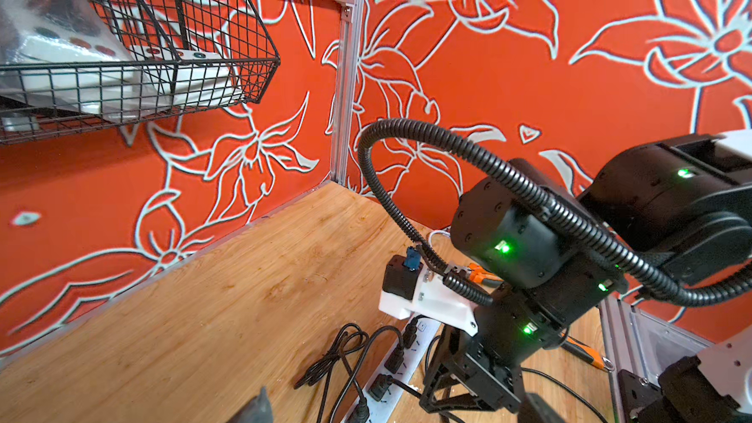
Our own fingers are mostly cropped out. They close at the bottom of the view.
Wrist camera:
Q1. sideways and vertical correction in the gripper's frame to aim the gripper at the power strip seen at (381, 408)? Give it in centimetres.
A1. It's 1.5 cm to the left and 24.6 cm down.

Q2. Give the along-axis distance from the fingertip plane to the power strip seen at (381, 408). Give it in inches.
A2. 6.8 in along the approach axis.

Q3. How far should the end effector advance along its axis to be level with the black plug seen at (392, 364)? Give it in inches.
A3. About 9.1 in.

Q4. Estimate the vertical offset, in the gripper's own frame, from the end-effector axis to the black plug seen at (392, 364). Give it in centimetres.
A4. The up/down offset of the black plug seen at (392, 364) from the tool axis, in the gripper frame, is 23.5 cm down.

